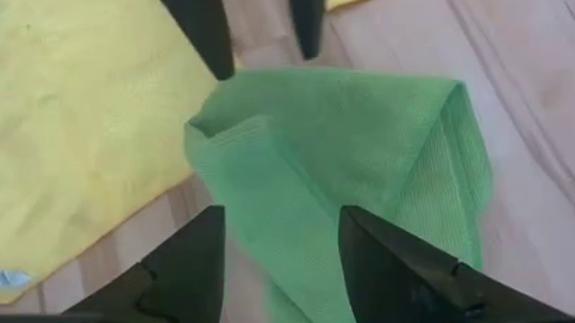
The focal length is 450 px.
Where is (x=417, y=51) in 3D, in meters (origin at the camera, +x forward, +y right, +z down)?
(0.327, 0.090, -0.078)

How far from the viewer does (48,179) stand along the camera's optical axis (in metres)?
0.370

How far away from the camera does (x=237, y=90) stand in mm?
345

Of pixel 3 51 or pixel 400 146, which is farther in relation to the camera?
pixel 3 51

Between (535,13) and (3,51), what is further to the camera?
(3,51)

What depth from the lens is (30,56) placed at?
1.313 feet

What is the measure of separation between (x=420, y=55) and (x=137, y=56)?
226 mm

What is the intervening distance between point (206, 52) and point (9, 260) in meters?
0.312

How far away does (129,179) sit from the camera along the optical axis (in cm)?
35.3

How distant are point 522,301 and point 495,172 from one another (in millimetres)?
256

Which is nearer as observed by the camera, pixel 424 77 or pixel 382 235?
pixel 382 235

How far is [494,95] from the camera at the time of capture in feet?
1.021

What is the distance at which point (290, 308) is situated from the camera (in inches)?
11.58

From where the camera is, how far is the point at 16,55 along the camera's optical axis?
404mm

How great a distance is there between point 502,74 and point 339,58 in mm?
108

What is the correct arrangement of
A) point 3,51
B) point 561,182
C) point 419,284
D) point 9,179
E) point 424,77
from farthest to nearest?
point 3,51 > point 9,179 > point 424,77 > point 561,182 > point 419,284

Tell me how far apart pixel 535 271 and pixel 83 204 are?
0.323m

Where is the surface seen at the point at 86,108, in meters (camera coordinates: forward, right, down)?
(0.375, -0.174, -0.046)

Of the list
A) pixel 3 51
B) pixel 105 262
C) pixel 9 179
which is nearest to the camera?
pixel 105 262

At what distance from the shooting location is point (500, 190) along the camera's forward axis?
0.983 ft

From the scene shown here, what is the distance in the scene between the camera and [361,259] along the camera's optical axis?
0.092 m

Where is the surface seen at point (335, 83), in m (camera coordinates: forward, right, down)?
(0.327, 0.033, -0.056)

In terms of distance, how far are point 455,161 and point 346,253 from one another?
22.6 cm
